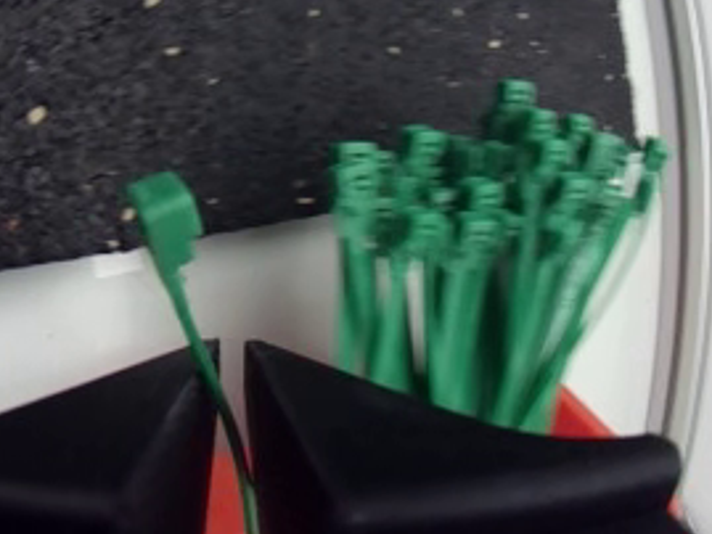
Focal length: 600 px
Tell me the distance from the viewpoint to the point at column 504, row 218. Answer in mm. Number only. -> 133
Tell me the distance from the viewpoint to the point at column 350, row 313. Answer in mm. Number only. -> 130
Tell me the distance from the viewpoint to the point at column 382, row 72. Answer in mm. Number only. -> 205
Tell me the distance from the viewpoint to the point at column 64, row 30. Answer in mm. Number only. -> 135
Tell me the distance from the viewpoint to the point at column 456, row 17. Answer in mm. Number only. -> 227
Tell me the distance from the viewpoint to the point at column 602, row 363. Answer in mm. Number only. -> 370
